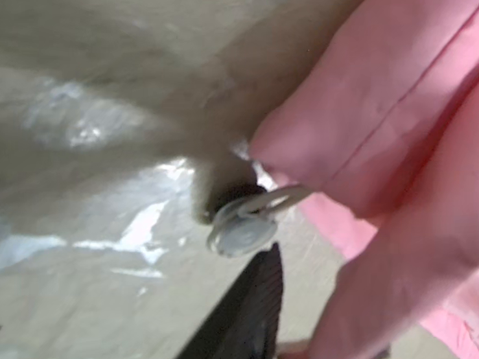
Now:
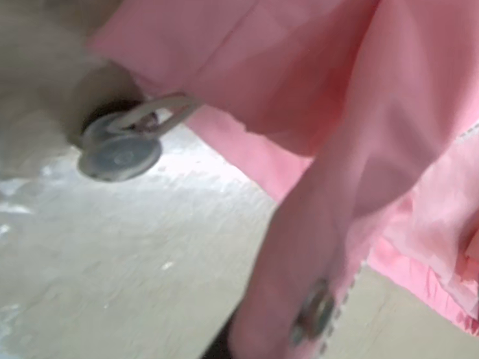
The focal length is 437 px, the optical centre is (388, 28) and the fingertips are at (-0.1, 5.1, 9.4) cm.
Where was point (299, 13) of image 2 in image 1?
[411, 122]
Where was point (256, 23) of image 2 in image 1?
[380, 133]
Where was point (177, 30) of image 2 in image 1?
[321, 141]
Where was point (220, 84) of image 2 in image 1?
[346, 184]
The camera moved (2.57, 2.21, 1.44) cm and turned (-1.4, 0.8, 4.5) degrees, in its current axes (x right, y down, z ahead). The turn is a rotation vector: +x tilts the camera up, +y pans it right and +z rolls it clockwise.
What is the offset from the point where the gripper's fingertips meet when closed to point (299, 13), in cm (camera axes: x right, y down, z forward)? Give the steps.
Match in image 1: (411, 122)
Lens distortion: small
With the camera's turn undone = (411, 122) rotated by (1.4, -0.8, -4.5) degrees = (412, 109)
Shift in x = 412 - 299 = 113 px
Pixels from centre = 412 - 388 = 24 px
Depth = (focal length * move right - pixels from centre * move ahead) / shift = (437 * 2.57 - 24 * 1.44) / 113 = (1123.09 - 34.56) / 113 = 1088.53 / 113 = 9.6 cm
Right of the camera = (x - centre x) * depth / focal length = (299 - 388) * 9.6 / 437 = -2.0 cm
Down from the camera = (y - centre y) * depth / focal length = (13 - 28) * 9.6 / 437 = -0.3 cm
Offset = (right, down, depth) - fingertips = (-2.0, -0.3, 9.6) - (-0.1, 5.1, 9.4) = (-1.9, -5.4, 0.2) cm
Would the fingertips close on that exact spot? no
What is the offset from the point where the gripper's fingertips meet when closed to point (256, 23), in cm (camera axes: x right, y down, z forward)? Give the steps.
Match in image 1: (380, 133)
Lens distortion: small
With the camera's turn undone = (380, 133) rotated by (1.4, -0.8, -4.5) degrees = (382, 122)
Shift in x = 382 - 256 = 126 px
Pixels from centre = 382 - 388 = -6 px
Depth = (focal length * move right - pixels from centre * move ahead) / shift = (437 * 2.57 - (-6) * 1.44) / 126 = (1123.09 - (-8.64)) / 126 = 1131.73 / 126 = 9.0 cm
Right of the camera = (x - centre x) * depth / focal length = (256 - 388) * 9.0 / 437 = -2.7 cm
Down from the camera = (y - centre y) * depth / focal length = (23 - 28) * 9.0 / 437 = -0.1 cm
Offset = (right, down, depth) - fingertips = (-2.7, -0.1, 9.0) - (-0.1, 5.1, 9.4) = (-2.6, -5.2, -0.4) cm
Would the fingertips close on that exact spot? no
